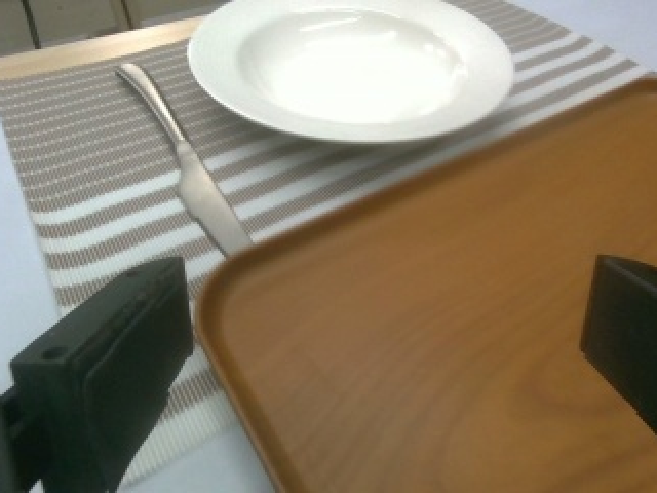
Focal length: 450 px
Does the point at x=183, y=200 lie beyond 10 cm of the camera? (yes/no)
Yes
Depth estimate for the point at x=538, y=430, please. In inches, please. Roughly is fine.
7 in
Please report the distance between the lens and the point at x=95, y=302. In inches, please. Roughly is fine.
3 in
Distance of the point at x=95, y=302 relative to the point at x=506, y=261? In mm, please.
190 mm
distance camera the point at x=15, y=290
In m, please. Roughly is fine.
0.20 m
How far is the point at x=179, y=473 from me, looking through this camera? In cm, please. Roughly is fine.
16 cm
